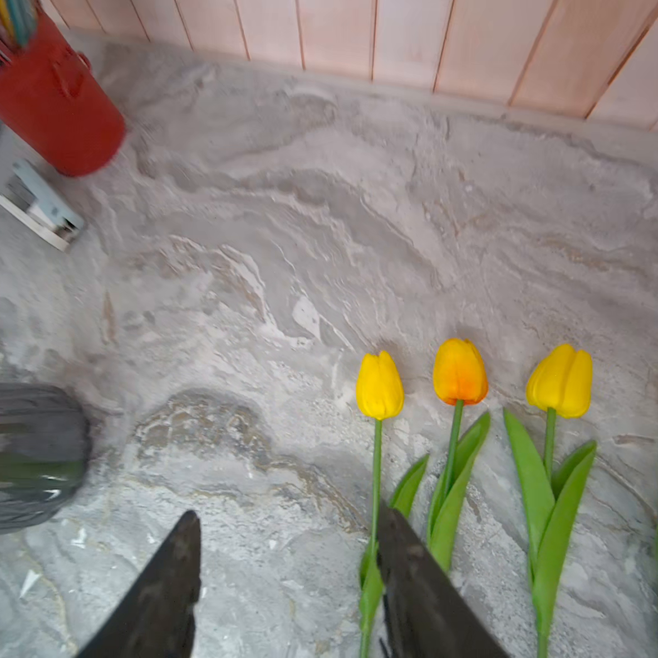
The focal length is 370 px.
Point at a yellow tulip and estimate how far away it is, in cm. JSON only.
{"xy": [461, 383], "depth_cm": 25.1}
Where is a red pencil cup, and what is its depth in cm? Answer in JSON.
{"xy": [42, 93], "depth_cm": 31.9}
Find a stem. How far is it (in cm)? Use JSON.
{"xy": [550, 413], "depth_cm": 24.8}
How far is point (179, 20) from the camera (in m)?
0.430
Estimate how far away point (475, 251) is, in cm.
30.4
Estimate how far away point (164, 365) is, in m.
0.325
